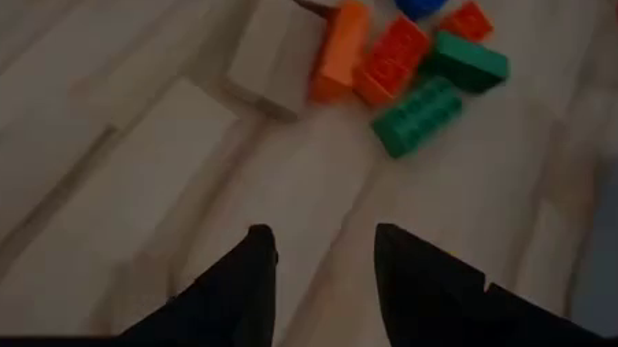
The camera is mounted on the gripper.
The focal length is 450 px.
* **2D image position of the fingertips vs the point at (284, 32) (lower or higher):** lower
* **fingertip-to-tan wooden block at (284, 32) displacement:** 1.4 cm left, 4.3 cm up, 20.6 cm forward
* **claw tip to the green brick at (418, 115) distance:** 21.8 cm
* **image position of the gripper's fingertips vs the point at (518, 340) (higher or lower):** higher
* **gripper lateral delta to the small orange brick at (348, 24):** 2.7 cm right
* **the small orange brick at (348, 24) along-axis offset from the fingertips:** 20.7 cm
